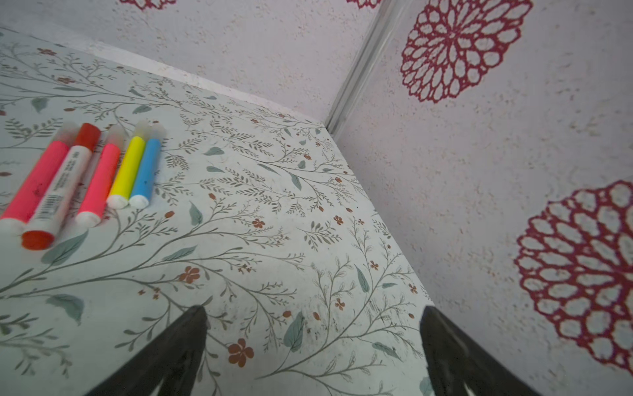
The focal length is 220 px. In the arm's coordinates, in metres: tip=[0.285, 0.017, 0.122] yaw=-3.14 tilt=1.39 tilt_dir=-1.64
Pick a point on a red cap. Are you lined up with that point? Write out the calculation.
Red cap: pixel (87, 135)
Spot straight below the gripper: (253, 392)
Error right in the image ≈ -0.222 m
Error up in the image ≈ 0.179 m
Image right, in the arm's axes = (cos(yaw), sin(yaw)) = (cos(-3.14), sin(-3.14)) = (-1.000, -0.002)
Image up, in the arm's axes = (-sin(yaw), cos(yaw)) = (0.002, -1.000)
Move = error right × image right + error up × image up = -0.222 × (-1.000, -0.002) + 0.179 × (0.002, -1.000) = (0.222, -0.179) m
New position = tip + move = (0.285, 0.017) + (0.222, -0.179) = (0.507, -0.162) m
Length of the move = √(0.222² + (-0.179)²) = 0.285 m
Lined up (within 0.02 m)? 0.285 ≥ 0.02, so no
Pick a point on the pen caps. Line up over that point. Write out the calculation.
Pen caps: pixel (114, 134)
Spot straight below the gripper: (253, 392)
Error right in the image ≈ -0.208 m
Error up in the image ≈ 0.197 m
Image right, in the arm's axes = (cos(yaw), sin(yaw)) = (cos(-3.14), sin(-3.14)) = (-1.000, -0.002)
Image up, in the arm's axes = (-sin(yaw), cos(yaw)) = (0.002, -1.000)
Move = error right × image right + error up × image up = -0.208 × (-1.000, -0.002) + 0.197 × (0.002, -1.000) = (0.208, -0.197) m
New position = tip + move = (0.285, 0.017) + (0.208, -0.197) = (0.493, -0.180) m
Length of the move = √(0.208² + (-0.197)²) = 0.286 m
Lined up already (within 0.02 m)? 0.286 ≥ 0.02, so no
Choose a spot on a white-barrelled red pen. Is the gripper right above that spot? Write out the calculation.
White-barrelled red pen: pixel (62, 188)
Spot straight below the gripper: (253, 392)
Error right in the image ≈ -0.193 m
Error up in the image ≈ 0.108 m
Image right, in the arm's axes = (cos(yaw), sin(yaw)) = (cos(-3.14), sin(-3.14)) = (-1.000, -0.002)
Image up, in the arm's axes = (-sin(yaw), cos(yaw)) = (0.002, -1.000)
Move = error right × image right + error up × image up = -0.193 × (-1.000, -0.002) + 0.108 × (0.002, -1.000) = (0.193, -0.108) m
New position = tip + move = (0.285, 0.017) + (0.193, -0.108) = (0.478, -0.091) m
Length of the move = √(0.193² + (-0.108)²) = 0.221 m
Lined up (within 0.02 m)? 0.221 ≥ 0.02, so no
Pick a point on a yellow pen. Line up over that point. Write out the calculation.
Yellow pen: pixel (129, 172)
Spot straight below the gripper: (253, 392)
Error right in the image ≈ -0.166 m
Error up in the image ≈ 0.149 m
Image right, in the arm's axes = (cos(yaw), sin(yaw)) = (cos(-3.14), sin(-3.14)) = (-1.000, -0.002)
Image up, in the arm's axes = (-sin(yaw), cos(yaw)) = (0.002, -1.000)
Move = error right × image right + error up × image up = -0.166 × (-1.000, -0.002) + 0.149 × (0.002, -1.000) = (0.166, -0.149) m
New position = tip + move = (0.285, 0.017) + (0.166, -0.149) = (0.451, -0.132) m
Length of the move = √(0.166² + (-0.149)²) = 0.223 m
Lined up already (within 0.02 m)? 0.223 ≥ 0.02, so no
